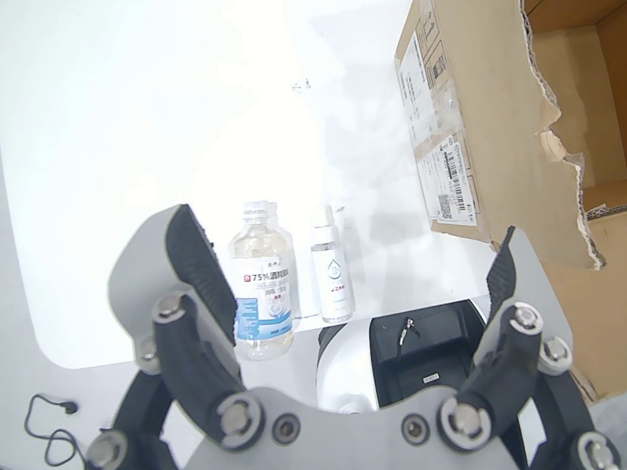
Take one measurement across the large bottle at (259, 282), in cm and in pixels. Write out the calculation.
Real span ≈ 18.0 cm
Endpoints: (257, 201), (261, 359)
Span in pixels = √((261 - 257)² + (359 - 201)²) = 158 px
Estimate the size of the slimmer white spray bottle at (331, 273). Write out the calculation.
Real span ≈ 14.6 cm
Endpoints: (321, 206), (339, 323)
Span in pixels = √((339 - 321)² + (323 - 206)²) = 118 px
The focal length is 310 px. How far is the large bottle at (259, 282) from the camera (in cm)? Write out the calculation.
Distance = focal length × real span / span in pixels = 310 × 18.0 / 158 = 35.3 cm
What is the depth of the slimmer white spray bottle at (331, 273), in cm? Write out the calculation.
Distance = focal length × real span / span in pixels = 310 × 14.6 / 118 = 38.4 cm
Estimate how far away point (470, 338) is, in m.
0.781
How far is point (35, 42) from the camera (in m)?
0.368
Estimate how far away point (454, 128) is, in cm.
24.1
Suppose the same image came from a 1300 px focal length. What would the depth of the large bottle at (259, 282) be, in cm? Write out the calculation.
Distance = focal length × real span / span in pixels = 1300 × 18.0 / 158 = 148.1 cm
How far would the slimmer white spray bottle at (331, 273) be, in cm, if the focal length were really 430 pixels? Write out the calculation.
Distance = focal length × real span / span in pixels = 430 × 14.6 / 118 = 53.2 cm
